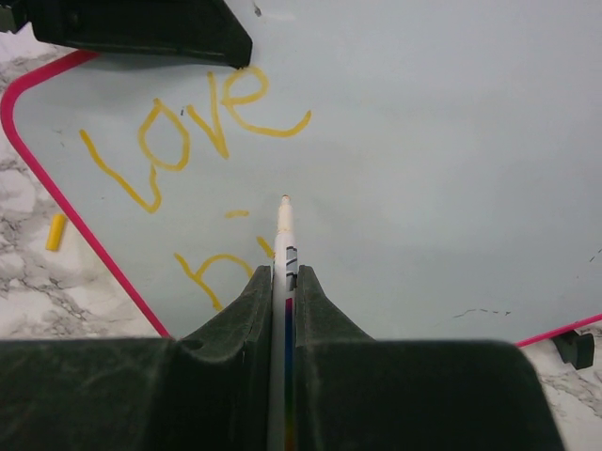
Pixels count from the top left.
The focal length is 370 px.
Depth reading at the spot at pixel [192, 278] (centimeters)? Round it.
24
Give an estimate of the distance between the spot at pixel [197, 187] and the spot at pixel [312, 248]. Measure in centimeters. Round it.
8
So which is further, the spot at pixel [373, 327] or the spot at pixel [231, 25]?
spot at pixel [373, 327]
